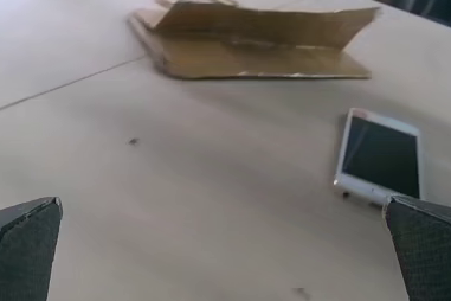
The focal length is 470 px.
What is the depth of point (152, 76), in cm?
34.2
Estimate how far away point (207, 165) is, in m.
0.265
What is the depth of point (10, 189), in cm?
22.1
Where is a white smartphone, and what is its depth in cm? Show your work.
Location: (380, 151)
Edge pixels: (340, 150), (422, 167)
Apparent span = sqrt((422 - 340)^2 + (167 - 150)^2) = 84 px
Real span: about 5.4 cm
Depth = focal length * real span / apparent span = 470 * 5.4 / 84 = 30.2 cm
